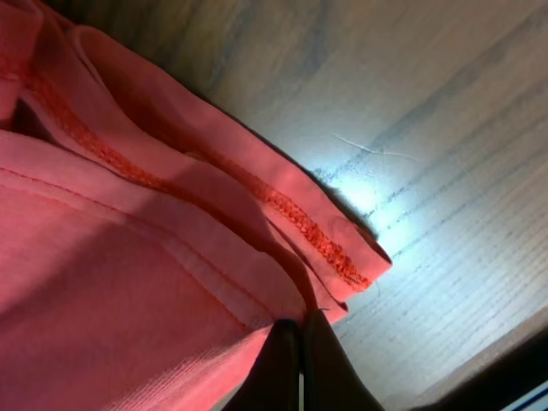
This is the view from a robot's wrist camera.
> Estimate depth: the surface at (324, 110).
Roughly 5.0 inches.
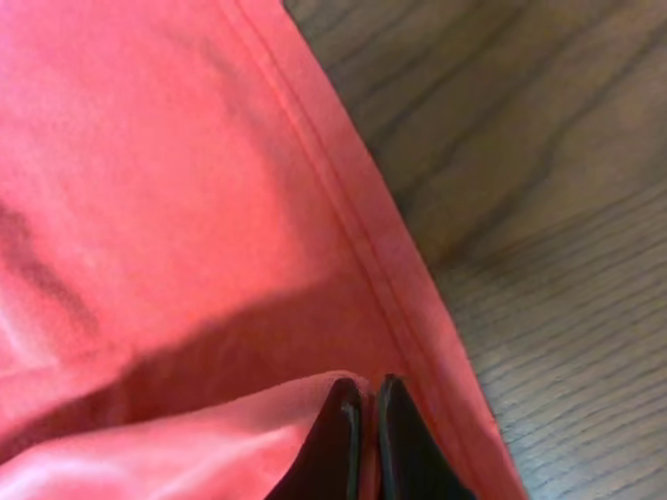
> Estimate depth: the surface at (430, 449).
Roughly 2.5 inches.
